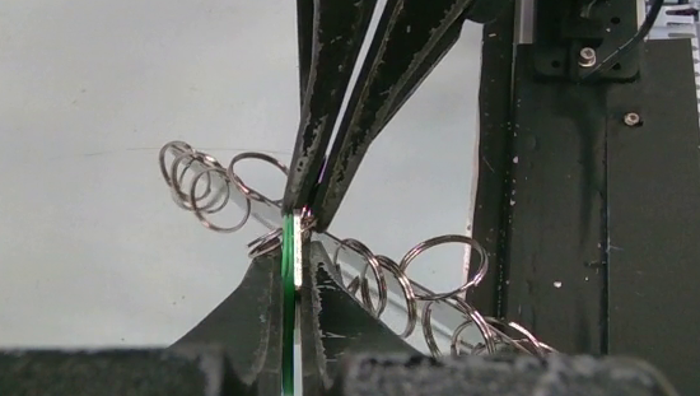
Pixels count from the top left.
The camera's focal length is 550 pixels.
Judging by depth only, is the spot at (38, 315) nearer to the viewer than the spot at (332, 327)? No
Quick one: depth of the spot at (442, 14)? Approx. 4.5 inches
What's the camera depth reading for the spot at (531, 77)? Approx. 16.5 inches
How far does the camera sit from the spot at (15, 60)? Approx. 19.9 inches
